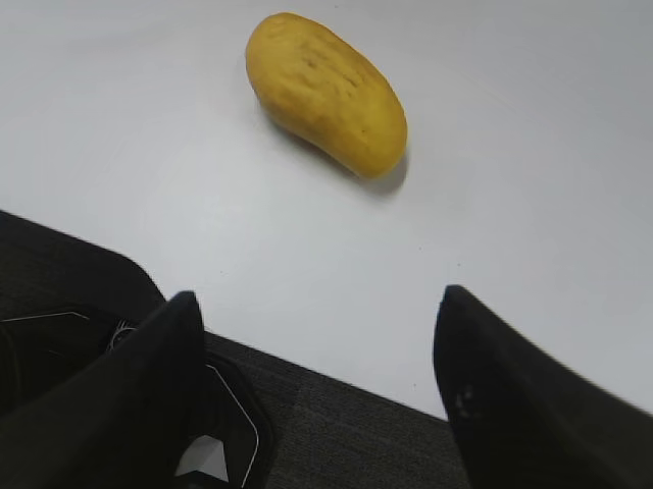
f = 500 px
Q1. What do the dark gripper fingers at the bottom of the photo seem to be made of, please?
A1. Black plastic or rubber

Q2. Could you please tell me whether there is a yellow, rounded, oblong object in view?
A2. Yes, there is a yellow, rounded, oblong object lying on the white surface.

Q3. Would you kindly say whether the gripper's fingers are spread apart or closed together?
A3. Spread apart

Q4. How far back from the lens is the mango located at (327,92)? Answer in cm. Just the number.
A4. 26.9

